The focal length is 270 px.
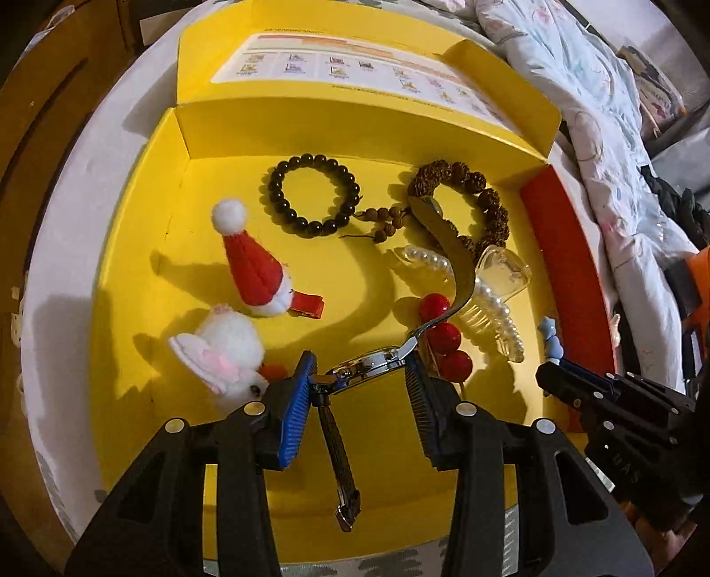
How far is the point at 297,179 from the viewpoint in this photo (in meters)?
0.187

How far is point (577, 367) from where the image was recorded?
0.133m

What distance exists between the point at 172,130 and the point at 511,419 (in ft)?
1.046

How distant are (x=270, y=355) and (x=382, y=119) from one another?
0.574 ft

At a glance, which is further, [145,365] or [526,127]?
[526,127]

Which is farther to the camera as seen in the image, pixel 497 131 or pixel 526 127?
pixel 526 127

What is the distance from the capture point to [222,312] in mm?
117

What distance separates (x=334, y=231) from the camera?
0.573 ft

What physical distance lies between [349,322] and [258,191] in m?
0.111

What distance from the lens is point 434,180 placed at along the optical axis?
19.6 cm

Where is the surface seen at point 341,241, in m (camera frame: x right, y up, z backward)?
(-0.010, 0.031, -0.177)

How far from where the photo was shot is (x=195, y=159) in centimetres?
17.5

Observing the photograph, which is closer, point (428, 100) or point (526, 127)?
point (428, 100)

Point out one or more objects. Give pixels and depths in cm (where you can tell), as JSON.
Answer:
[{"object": "wristwatch", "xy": [368, 367], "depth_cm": 10.5}, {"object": "red ball clip", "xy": [444, 333], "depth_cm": 15.5}, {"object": "yellow box", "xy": [133, 249], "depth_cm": 11.3}, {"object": "brown bead bracelet", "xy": [462, 204]}, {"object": "Santa hat clip", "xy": [253, 262], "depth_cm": 11.5}, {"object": "black bead bracelet", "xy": [315, 193]}]

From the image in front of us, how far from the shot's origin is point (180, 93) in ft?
0.401

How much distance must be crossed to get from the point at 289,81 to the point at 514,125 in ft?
0.749

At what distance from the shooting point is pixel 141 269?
12.3 cm

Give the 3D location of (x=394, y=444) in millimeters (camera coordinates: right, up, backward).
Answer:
(23, -92, -144)
